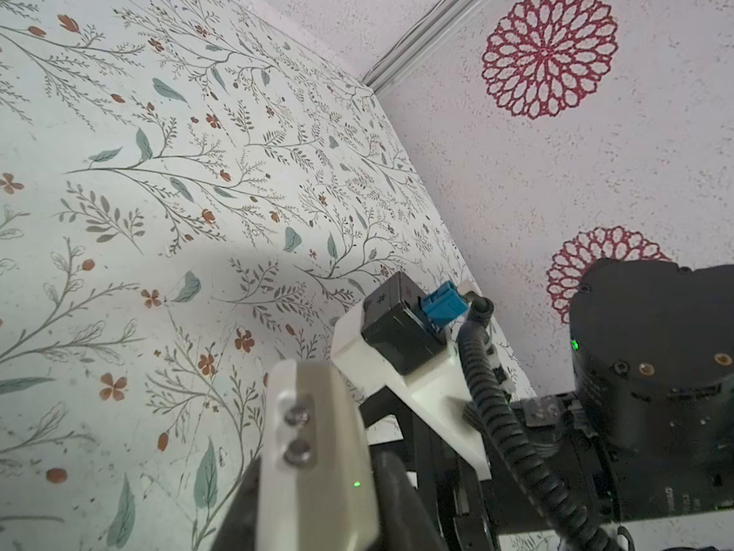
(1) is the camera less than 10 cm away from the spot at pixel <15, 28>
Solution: Nope
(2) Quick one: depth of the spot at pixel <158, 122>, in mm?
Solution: Depth: 318 mm.
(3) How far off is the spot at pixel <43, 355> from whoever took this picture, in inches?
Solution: Roughly 7 in.
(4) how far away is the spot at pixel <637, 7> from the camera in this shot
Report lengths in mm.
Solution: Its depth is about 675 mm.
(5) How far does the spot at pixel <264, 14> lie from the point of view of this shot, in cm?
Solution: I'd estimate 60 cm.
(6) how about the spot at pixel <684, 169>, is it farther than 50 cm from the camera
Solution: Yep
